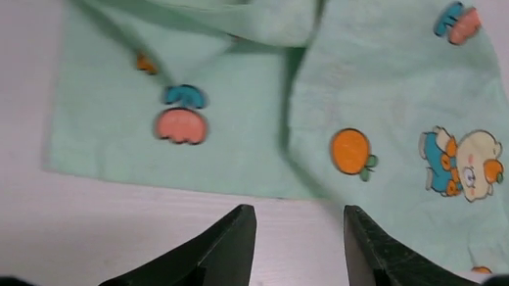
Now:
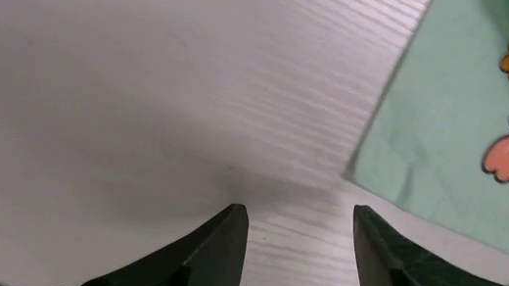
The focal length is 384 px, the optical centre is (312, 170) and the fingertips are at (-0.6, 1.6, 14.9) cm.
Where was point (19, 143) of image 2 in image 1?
out of view
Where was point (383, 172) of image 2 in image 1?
[76, 158]
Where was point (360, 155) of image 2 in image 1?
[51, 150]
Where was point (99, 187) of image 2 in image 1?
out of view
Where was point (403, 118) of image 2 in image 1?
[76, 116]
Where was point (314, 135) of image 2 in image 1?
[5, 143]
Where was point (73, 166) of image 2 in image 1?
out of view
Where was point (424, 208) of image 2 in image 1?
[121, 175]
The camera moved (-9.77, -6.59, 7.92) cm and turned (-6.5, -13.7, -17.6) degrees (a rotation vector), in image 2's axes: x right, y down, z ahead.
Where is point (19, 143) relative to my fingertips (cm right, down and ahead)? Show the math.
Same point in image 1: out of view, so can't triangulate
Depth ≈ 13.1 cm
Right of the camera = (x - centre x) · depth / focal length = (19 - 312) · 13.1 / 384 = -10.0 cm
Down from the camera = (y - centre y) · depth / focal length = (143 - 170) · 13.1 / 384 = -0.9 cm
Offset = (right, down, depth) - fingertips = (-10.0, -0.9, 13.1) - (-0.6, 1.6, 14.9) = (-9.4, -2.5, -1.8) cm
Would closing now pinch that exact spot? no
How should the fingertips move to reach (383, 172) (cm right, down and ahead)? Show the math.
Same point in image 1: (76, 158)
Lens distortion: small
Without the rotation = (76, 158) rotated by (6.5, 13.7, 17.6) degrees = (203, 66)
Parallax in x = 203 - 383 = -180 px
Pixels from centre = 203 - 312 = -109 px
Depth = (focal length · move right - pixels from centre · move ahead) / parallax = (384 · (-9.77) - (-109) · 7.92) / (-180) = (-3751.68 - (-863.28)) / (-180) = -2888.4 / (-180) = 16.0 cm
Right of the camera = (x - centre x) · depth / focal length = (383 - 312) · 16.0 / 384 = 3.0 cm
Down from the camera = (y - centre y) · depth / focal length = (172 - 170) · 16.0 / 384 = 0.1 cm
Offset = (right, down, depth) - fingertips = (3.0, 0.1, 16.0) - (-0.6, 1.6, 14.9) = (3.6, -1.5, 1.1) cm
Would closing now pinch that exact spot? no
